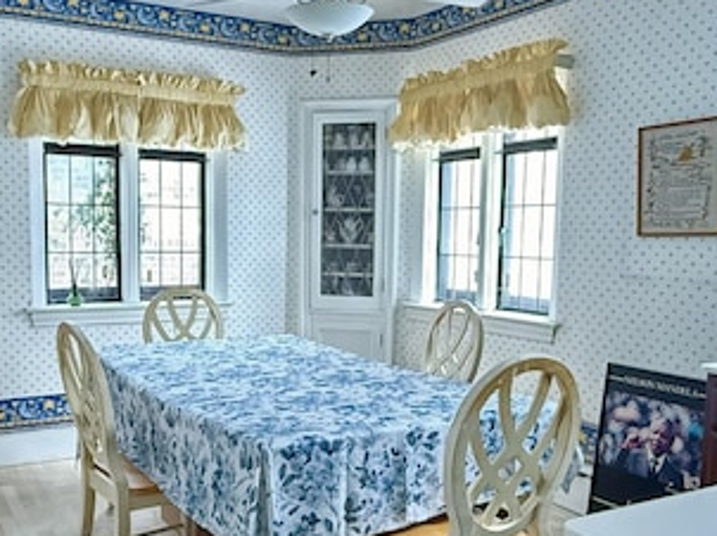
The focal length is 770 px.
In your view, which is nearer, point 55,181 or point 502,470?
point 502,470

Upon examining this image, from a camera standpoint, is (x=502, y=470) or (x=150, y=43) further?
(x=150, y=43)

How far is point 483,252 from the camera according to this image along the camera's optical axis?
4.52m

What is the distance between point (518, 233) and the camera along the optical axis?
4.38 metres

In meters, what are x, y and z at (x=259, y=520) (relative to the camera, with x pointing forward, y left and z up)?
(1.97, 0.26, -0.66)

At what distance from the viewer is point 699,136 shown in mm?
3350

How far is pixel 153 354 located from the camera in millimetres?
3288

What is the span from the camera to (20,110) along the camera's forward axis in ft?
13.7

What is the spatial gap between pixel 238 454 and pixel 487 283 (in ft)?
8.87

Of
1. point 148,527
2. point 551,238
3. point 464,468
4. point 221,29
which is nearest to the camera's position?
point 464,468

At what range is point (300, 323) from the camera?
514 cm

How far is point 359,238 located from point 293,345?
165cm

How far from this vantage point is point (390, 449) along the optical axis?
83.4 inches

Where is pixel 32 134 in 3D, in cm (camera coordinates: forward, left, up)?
(419, 180, 73)

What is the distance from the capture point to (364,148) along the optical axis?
510 centimetres

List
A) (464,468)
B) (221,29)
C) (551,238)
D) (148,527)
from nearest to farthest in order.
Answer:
(464,468) < (148,527) < (551,238) < (221,29)

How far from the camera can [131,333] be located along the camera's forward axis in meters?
4.62

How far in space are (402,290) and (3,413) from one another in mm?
2527

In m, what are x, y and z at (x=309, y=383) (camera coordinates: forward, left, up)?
(2.76, 0.18, -0.42)

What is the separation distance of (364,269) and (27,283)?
6.86 ft

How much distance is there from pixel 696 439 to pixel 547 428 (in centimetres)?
127

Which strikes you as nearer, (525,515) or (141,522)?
(525,515)

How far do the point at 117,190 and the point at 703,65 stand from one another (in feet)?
10.4
